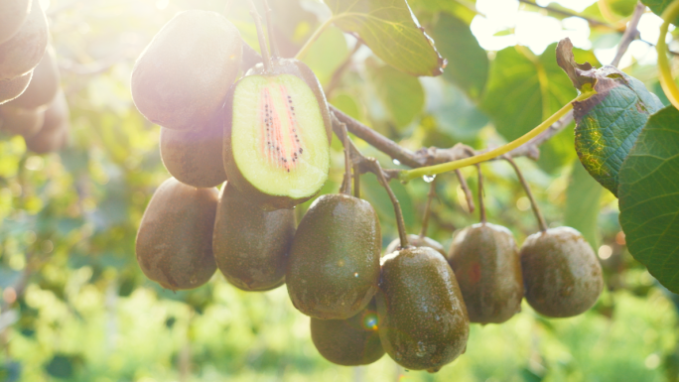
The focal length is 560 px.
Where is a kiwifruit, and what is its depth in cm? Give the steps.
Position in the image: (277, 136)
Endpoints: (277, 207), (281, 59)
Span in pixels = sqrt((281 - 277)^2 + (207 - 59)^2) = 148 px
Actual span: about 6.3 cm
Depth = focal length * actual span / span in pixels = 560 * 6.3 / 148 = 23.8 cm
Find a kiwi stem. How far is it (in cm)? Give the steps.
Position in the image: (393, 199)
Endpoints: (373, 158), (407, 245)
Span in pixels = sqrt((407 - 373)^2 + (245 - 158)^2) = 93 px
Actual span: about 5.0 cm
Depth = focal length * actual span / span in pixels = 560 * 5.0 / 93 = 30.1 cm
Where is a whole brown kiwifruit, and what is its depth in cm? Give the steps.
Position in the image: (421, 310)
Endpoints: (409, 247), (433, 371)
Span in pixels = sqrt((433 - 409)^2 + (371 - 247)^2) = 126 px
Actual span: about 6.0 cm
Depth = focal length * actual span / span in pixels = 560 * 6.0 / 126 = 26.7 cm
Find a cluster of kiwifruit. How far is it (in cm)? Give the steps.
Position in the image: (334, 228)
Endpoints: (135, 101), (568, 316)
Span in pixels = sqrt((568 - 135)^2 + (316 - 101)^2) = 483 px
Actual span: about 22.9 cm
Depth = focal length * actual span / span in pixels = 560 * 22.9 / 483 = 26.6 cm
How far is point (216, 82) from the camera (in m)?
0.245
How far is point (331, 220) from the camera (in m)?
0.263
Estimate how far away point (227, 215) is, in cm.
27.6
